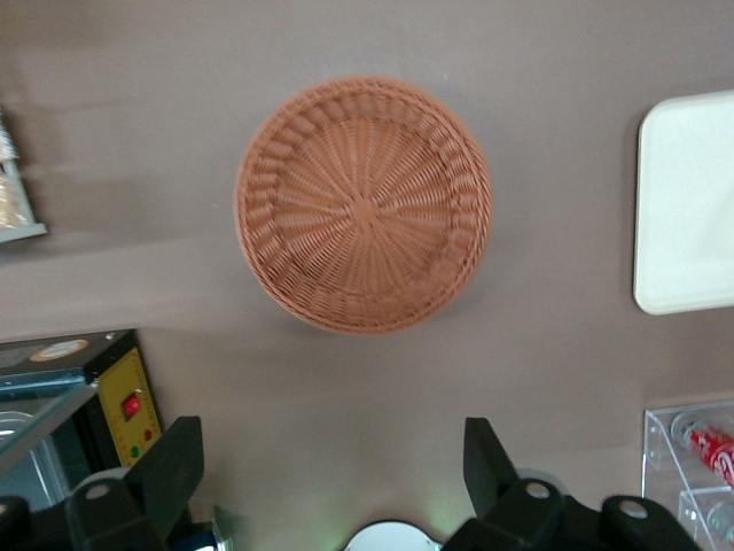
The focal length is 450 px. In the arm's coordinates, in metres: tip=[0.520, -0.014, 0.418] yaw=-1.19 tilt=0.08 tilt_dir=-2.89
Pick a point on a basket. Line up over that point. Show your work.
Basket: pixel (362, 195)
Where the gripper would land: (361, 243)
Offset right in the picture: about 0.003 m
Offset up in the picture: about 0.058 m
Picture right, in the arm's axes = (cos(yaw), sin(yaw)) = (cos(-1.19), sin(-1.19)) = (0.372, -0.928)
Picture up, in the arm's axes = (-sin(yaw), cos(yaw)) = (0.928, 0.372)
Move = offset right * picture right + offset up * picture up = 0.003 * (0.372, -0.928) + 0.058 * (0.928, 0.372) = (0.055, 0.019) m
Goal = tip + move = (0.520, -0.014) + (0.055, 0.019) = (0.575, 0.005) m
Distance to move = sqrt(0.055^2 + 0.019^2) = 0.058 m
Lined up already (within 0.02 m)? 0.058 >= 0.02, so no
